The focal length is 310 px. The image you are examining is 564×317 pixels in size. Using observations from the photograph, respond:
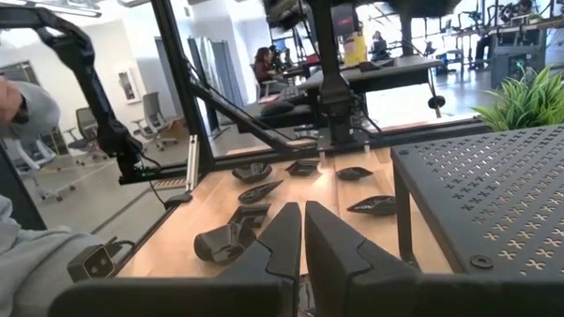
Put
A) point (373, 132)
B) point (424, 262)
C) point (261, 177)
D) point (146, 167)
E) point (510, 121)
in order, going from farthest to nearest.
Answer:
point (146, 167), point (373, 132), point (261, 177), point (510, 121), point (424, 262)

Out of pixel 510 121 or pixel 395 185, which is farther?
pixel 510 121

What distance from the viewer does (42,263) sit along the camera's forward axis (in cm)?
42.4

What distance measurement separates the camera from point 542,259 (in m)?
0.137

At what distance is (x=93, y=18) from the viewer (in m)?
3.534

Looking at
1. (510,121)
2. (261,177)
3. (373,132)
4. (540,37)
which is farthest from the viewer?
(540,37)

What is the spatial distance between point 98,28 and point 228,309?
4467mm

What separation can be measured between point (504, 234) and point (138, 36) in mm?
4345

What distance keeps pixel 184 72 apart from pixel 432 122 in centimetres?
61.5

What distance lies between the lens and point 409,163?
26.3cm

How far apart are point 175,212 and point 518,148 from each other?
21.57 inches

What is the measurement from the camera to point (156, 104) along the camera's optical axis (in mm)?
3832

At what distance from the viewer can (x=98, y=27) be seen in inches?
141.03

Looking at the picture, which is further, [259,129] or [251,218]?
[259,129]

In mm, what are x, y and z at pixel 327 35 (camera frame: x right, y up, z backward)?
(97, 268, -664)

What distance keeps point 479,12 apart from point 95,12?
14.412ft

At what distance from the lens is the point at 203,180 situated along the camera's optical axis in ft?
2.440

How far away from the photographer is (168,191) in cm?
73.5

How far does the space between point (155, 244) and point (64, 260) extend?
0.416ft

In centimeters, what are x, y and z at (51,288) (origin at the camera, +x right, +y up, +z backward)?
(-31.5, -17.7, -40.0)

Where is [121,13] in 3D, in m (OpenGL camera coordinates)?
(-1.959, 1.769, -3.648)

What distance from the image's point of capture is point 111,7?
357.0 cm
